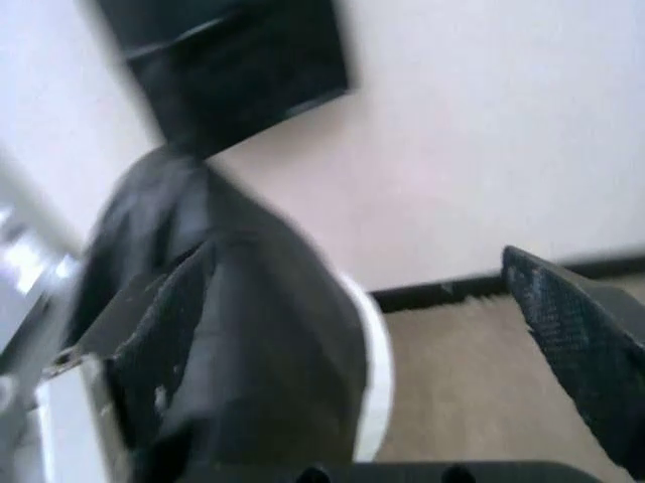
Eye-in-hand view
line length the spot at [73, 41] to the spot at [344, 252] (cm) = 51
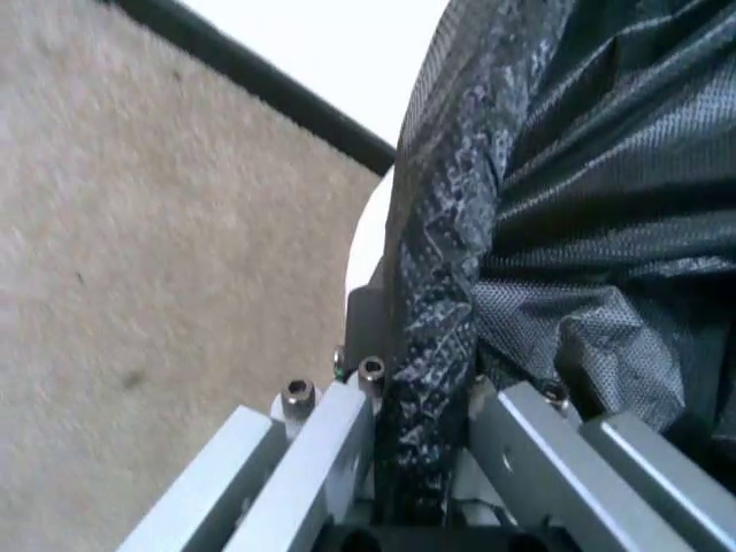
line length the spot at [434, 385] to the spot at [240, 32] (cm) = 47
